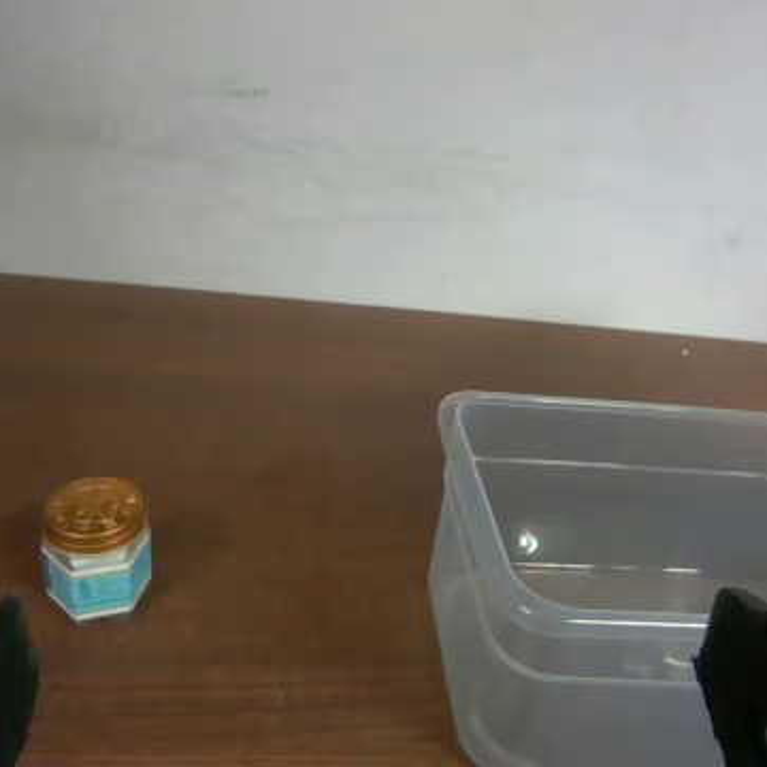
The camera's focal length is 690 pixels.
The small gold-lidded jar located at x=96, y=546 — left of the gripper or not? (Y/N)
Y.
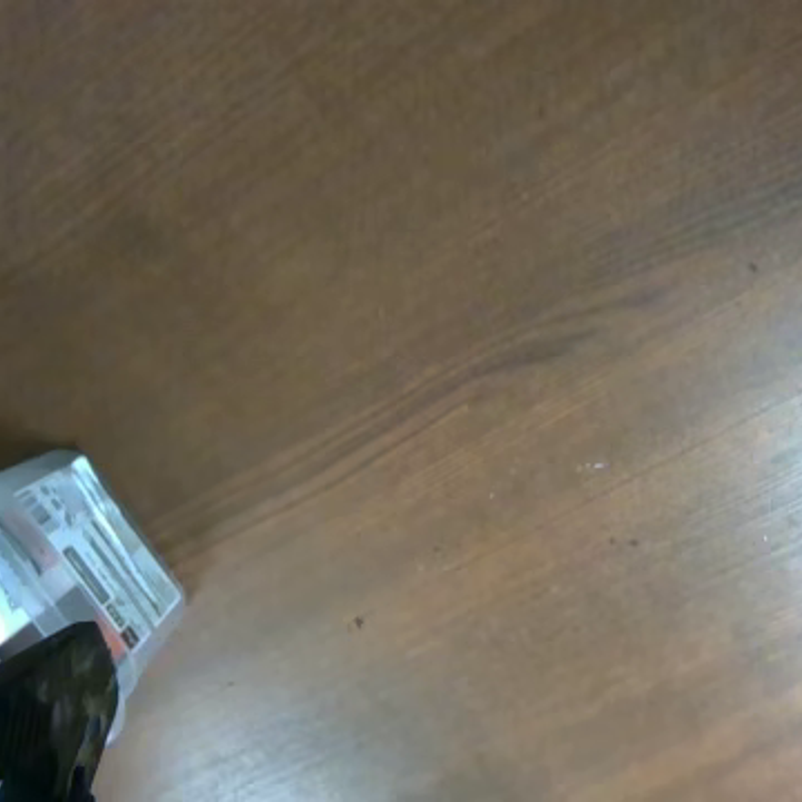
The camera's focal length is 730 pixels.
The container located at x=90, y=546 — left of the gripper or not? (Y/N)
Y.
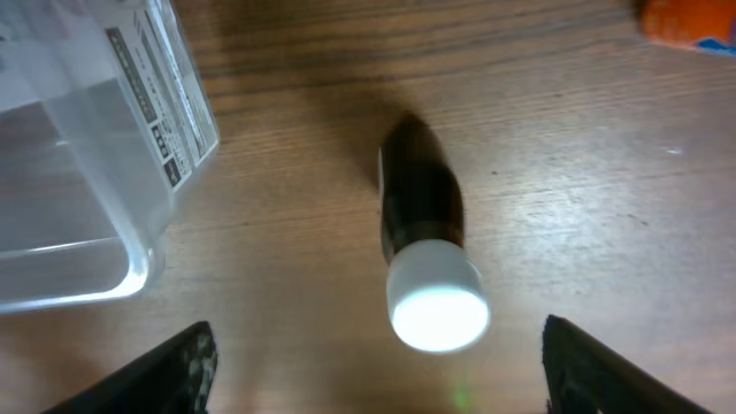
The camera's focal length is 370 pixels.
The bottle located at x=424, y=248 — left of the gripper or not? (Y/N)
N.
